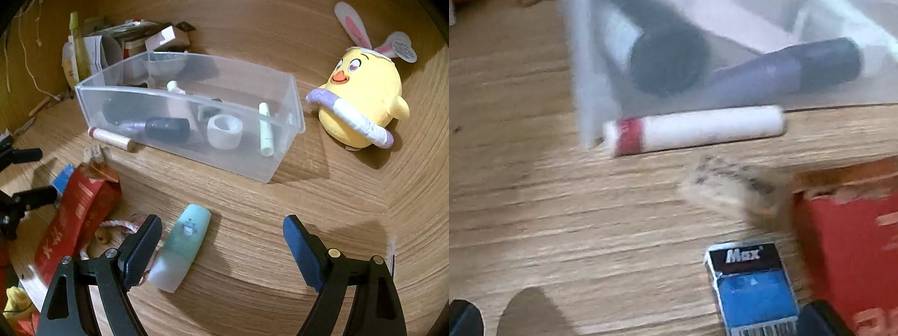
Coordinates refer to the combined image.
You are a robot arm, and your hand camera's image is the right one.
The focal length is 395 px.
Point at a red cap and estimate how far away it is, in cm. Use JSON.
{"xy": [629, 135], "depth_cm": 16.4}
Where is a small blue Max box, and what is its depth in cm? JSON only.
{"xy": [754, 310], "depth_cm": 12.2}
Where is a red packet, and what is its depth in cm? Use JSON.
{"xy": [877, 255], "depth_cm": 11.7}
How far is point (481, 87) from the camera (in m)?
0.205
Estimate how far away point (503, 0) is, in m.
0.279
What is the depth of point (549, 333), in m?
0.124
